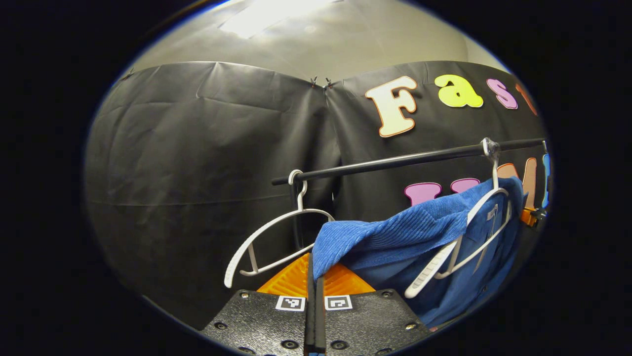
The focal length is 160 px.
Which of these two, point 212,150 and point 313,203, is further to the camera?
point 313,203

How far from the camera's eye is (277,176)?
51.6 centimetres

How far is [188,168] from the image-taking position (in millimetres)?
313

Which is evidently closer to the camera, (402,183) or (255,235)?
(255,235)

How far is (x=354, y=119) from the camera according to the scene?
2.545 feet

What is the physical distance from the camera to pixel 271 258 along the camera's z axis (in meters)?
0.424

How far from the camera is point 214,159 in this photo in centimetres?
37.2

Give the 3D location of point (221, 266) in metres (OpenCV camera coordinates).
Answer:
(-0.260, 0.267, 0.319)

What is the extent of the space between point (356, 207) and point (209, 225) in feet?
1.995

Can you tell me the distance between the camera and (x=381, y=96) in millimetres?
641

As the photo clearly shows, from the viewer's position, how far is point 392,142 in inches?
24.42

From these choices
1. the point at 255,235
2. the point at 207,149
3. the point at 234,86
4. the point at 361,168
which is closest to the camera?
the point at 255,235

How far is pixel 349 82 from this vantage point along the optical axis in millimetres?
806

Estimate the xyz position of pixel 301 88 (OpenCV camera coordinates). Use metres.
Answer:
(-0.080, -0.608, 0.772)

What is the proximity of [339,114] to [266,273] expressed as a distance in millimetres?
939

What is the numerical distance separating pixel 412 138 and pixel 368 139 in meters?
0.218

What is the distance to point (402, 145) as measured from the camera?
585 millimetres

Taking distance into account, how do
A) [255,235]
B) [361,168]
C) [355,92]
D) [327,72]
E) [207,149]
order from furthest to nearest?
[327,72] > [355,92] > [207,149] > [361,168] > [255,235]

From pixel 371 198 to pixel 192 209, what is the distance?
0.669m

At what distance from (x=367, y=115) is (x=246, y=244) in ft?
2.637

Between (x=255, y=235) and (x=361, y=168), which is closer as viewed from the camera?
(x=255, y=235)

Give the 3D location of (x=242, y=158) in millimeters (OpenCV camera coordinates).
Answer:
(-223, -76, 439)

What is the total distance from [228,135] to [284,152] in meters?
0.219
